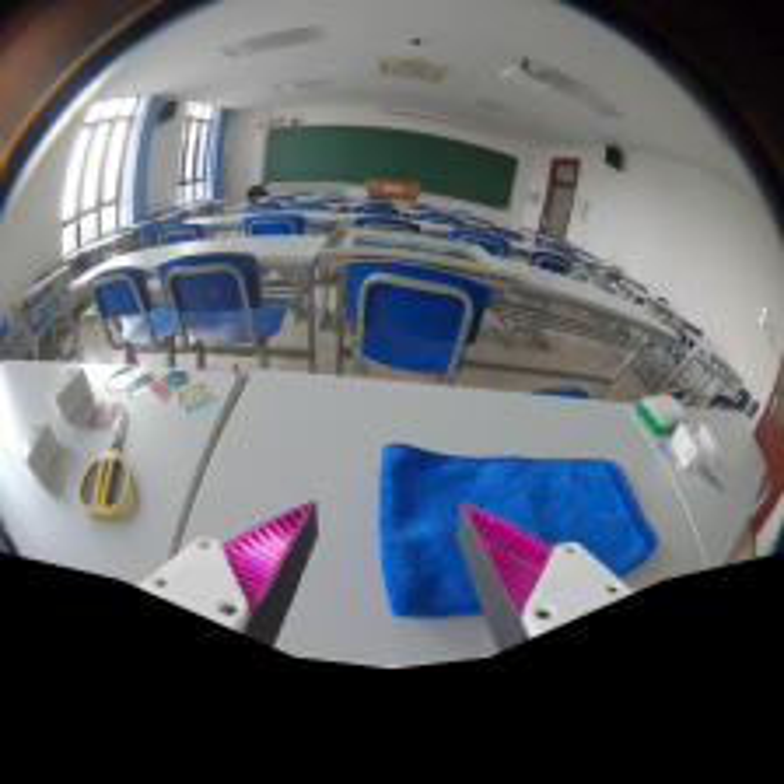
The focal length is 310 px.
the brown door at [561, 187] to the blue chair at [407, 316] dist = 6527 millimetres
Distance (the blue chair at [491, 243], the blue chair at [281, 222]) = 1270 millimetres
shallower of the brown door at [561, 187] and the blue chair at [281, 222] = The blue chair
